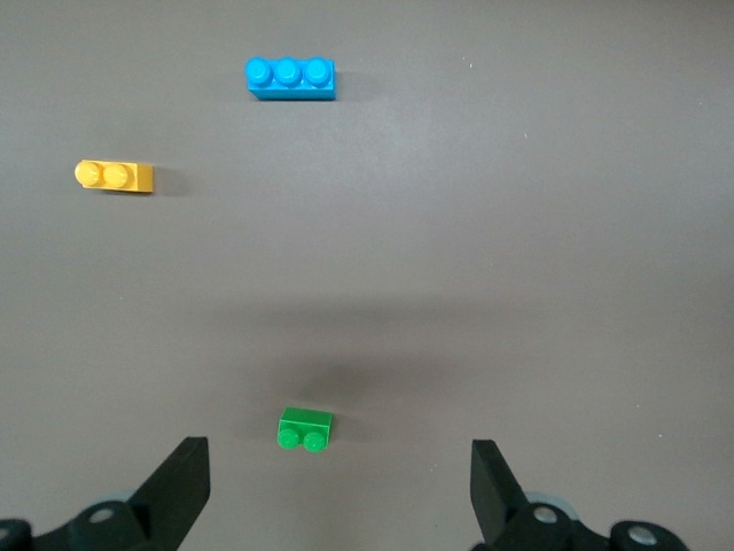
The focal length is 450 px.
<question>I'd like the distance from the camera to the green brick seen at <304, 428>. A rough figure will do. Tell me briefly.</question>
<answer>Depth: 21 inches.</answer>
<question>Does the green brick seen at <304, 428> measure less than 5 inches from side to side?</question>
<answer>Yes.</answer>
